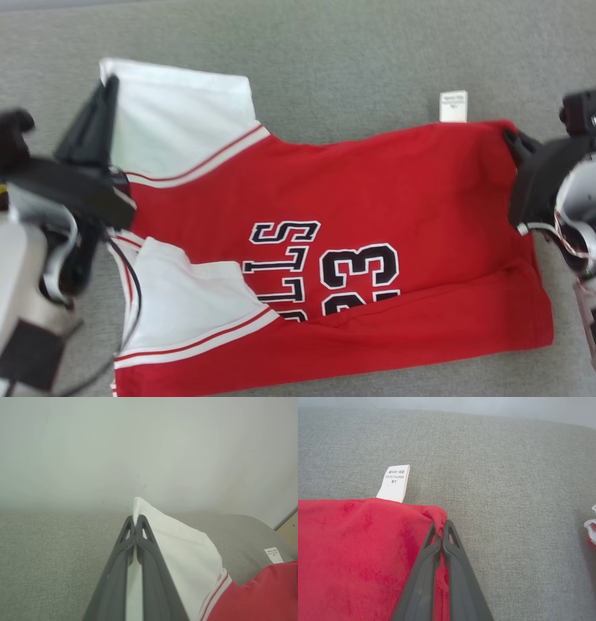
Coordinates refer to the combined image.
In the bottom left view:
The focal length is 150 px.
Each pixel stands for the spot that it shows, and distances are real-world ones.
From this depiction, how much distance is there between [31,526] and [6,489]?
0.630 feet

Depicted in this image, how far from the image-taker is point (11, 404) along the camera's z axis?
243 millimetres

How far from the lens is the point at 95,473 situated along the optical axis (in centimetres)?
38.9

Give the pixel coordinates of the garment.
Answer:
(269,595)

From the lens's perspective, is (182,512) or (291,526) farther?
(291,526)

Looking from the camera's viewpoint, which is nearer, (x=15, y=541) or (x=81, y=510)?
(x=15, y=541)

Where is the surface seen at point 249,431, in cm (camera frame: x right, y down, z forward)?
(33.4, -25.8, 53.1)

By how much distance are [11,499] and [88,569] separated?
30.8 centimetres

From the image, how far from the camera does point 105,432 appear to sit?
0.344m

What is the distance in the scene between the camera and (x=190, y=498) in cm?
60.4

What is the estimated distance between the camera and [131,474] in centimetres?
43.8

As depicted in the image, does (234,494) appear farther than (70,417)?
Yes

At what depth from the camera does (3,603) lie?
0.124 m

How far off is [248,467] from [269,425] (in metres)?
0.152

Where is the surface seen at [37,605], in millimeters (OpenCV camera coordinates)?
(-114, 99, 134)

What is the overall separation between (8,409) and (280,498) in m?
1.247

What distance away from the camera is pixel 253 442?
56.6 centimetres

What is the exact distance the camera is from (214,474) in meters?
0.581
